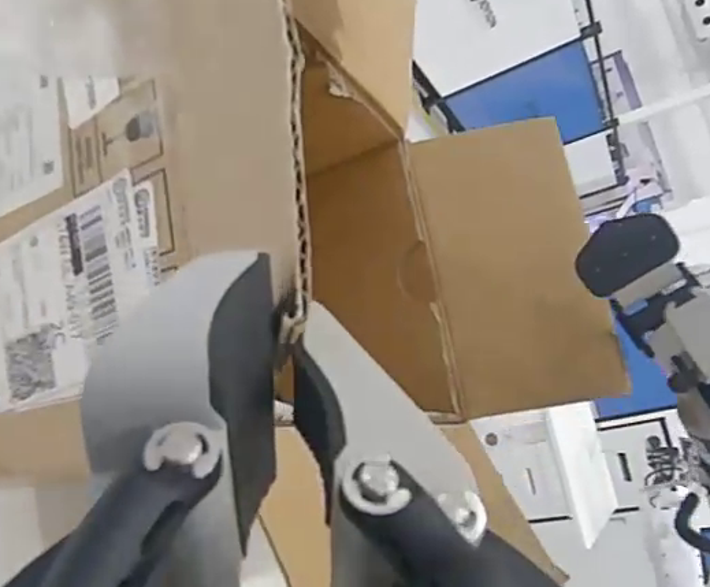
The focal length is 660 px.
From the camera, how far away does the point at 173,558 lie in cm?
7.9

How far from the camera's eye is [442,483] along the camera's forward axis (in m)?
0.09

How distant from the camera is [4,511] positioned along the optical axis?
294 mm

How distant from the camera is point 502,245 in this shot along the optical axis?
50.2 centimetres

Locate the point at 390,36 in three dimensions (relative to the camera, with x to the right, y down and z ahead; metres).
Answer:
(0.026, -0.192, 0.496)

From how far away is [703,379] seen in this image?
35.4 centimetres

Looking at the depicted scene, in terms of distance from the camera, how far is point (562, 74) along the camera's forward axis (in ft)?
13.85

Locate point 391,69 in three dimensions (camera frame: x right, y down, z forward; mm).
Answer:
(28, -170, 503)

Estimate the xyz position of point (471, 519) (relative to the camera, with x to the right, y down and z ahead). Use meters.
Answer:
(0.015, 0.029, 0.086)

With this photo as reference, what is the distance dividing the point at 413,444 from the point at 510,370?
38.1 cm

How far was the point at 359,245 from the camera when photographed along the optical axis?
0.53m

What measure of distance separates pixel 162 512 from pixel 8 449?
0.709ft

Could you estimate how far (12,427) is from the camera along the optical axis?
25.3 cm

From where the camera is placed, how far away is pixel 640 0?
5643 millimetres
